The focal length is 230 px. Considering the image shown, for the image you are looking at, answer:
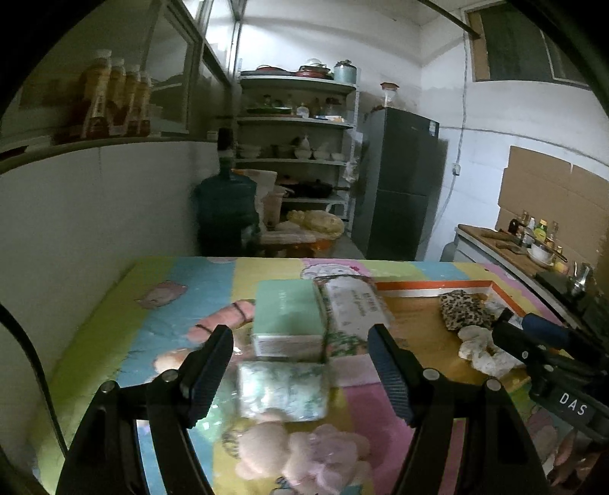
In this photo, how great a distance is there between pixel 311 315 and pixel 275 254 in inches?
32.33

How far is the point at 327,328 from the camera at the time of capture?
0.223 metres

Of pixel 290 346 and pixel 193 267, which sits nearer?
pixel 290 346

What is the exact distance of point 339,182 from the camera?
2.073m

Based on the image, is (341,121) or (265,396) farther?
(341,121)

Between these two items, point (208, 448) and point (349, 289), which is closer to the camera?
point (208, 448)

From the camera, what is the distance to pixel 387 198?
1846 mm

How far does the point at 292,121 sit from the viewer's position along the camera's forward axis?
1660mm

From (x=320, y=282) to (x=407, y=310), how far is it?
149 mm

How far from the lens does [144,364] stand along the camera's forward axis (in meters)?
0.210

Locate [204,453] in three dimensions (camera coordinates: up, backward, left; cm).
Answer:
(-16.3, -14.0, 8.5)

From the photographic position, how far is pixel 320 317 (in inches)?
8.55

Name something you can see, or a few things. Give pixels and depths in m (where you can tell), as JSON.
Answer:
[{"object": "water jug", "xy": [227, 213]}, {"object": "mint-green tissue box", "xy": [287, 318], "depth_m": 0.215}, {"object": "dark fridge", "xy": [400, 183], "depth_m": 1.791}, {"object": "pink plush toy", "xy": [305, 453], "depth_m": 0.128}, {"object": "pale green-patterned soft pack", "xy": [284, 390], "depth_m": 0.174}, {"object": "white wall", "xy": [76, 229]}]

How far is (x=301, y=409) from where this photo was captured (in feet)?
0.563

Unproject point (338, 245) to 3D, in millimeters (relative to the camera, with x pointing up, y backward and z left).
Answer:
(110, -1271, -194)

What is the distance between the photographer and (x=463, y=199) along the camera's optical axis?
63.73 inches

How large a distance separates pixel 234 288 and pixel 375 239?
184.2cm

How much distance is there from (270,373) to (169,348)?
0.497 ft
